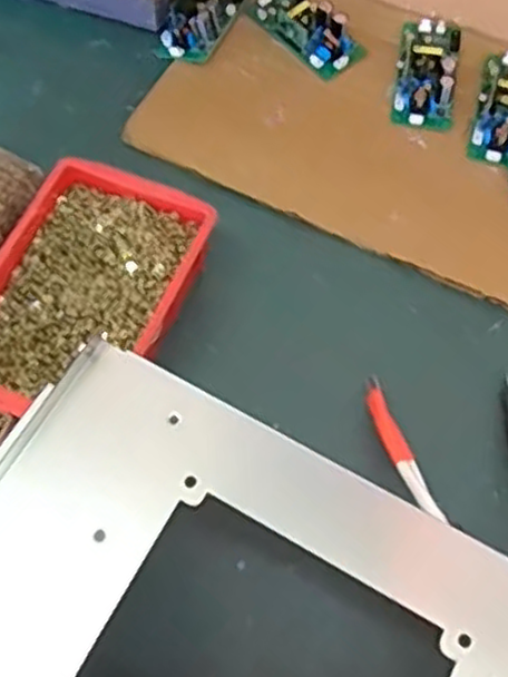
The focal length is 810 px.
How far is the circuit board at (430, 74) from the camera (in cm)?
74.3
